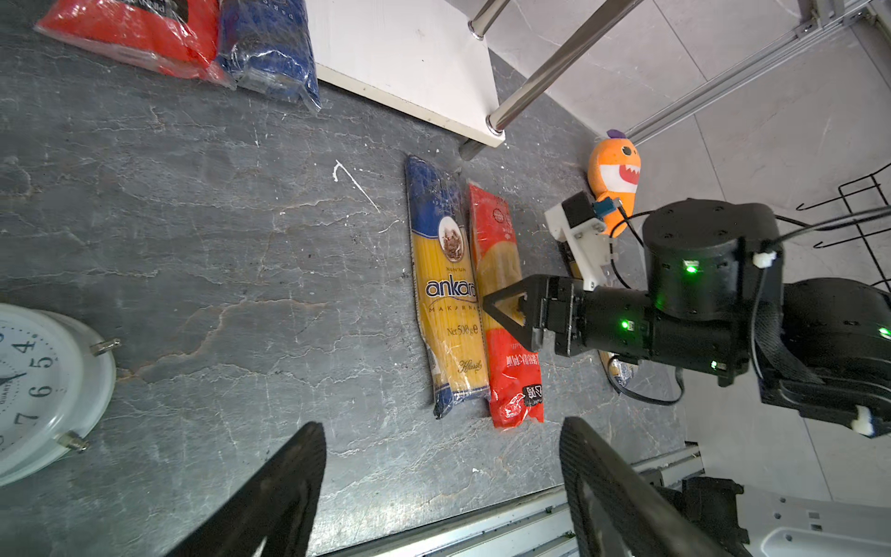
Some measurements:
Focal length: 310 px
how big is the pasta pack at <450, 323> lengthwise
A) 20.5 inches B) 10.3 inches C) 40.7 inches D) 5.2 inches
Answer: B
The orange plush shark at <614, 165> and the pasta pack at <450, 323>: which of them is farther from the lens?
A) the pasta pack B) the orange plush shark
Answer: B
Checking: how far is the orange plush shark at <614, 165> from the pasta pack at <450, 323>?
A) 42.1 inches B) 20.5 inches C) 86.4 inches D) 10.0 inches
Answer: B
